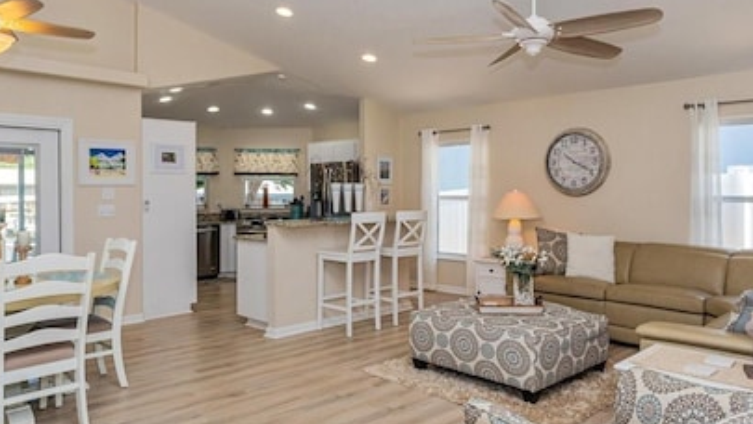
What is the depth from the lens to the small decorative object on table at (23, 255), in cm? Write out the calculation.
Opposite edges: (23, 229), (22, 286)
True size across the view ≈ 36.0 cm
Size in pixels = √((23 - 22)² + (286 - 229)²) = 57 px
Focal length ≈ 560 px
Distance from the camera = focal length × true size / size in pixels = 560 × 36.0 / 57 = 353.7 cm
